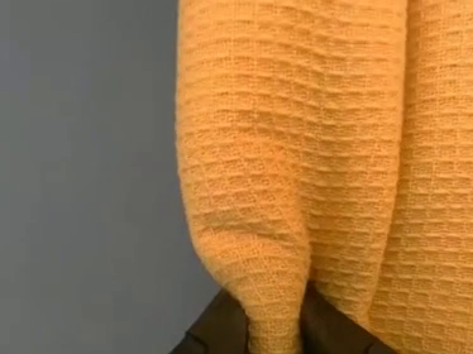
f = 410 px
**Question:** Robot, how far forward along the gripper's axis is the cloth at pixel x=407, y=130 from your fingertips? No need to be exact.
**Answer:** The approach-axis offset between the TCP and the cloth at pixel x=407, y=130 is 1 centimeter.

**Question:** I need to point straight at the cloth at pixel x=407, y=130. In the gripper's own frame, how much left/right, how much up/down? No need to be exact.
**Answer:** The sideways and vertical offset from the gripper's axis to the cloth at pixel x=407, y=130 is 3 centimeters to the right and 4 centimeters up.

